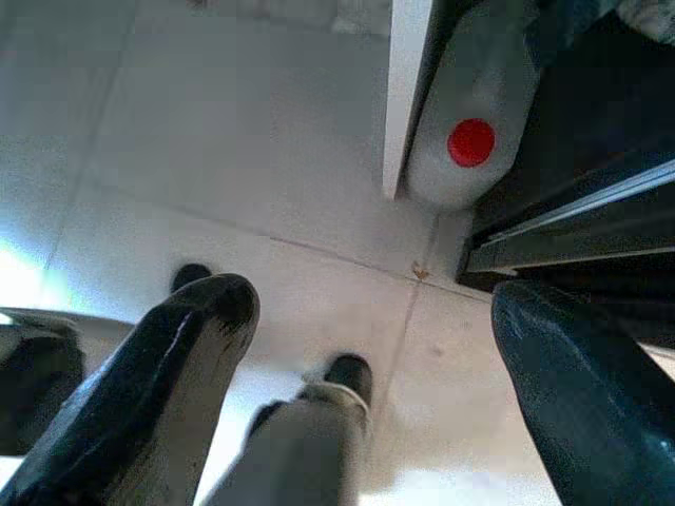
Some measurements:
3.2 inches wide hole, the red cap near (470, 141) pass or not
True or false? true
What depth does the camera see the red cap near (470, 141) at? about 18.7 inches
